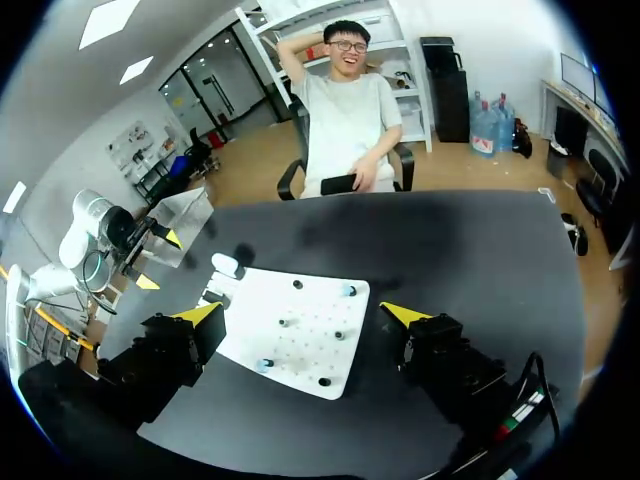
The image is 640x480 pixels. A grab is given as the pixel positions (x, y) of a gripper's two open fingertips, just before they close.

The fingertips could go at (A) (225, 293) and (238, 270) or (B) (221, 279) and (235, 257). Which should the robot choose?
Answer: B

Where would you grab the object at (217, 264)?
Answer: [[224, 280], [236, 259]]

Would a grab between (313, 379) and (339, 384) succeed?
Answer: No

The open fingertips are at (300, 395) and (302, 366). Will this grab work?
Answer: No

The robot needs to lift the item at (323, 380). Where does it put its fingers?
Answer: [[325, 394], [326, 369]]

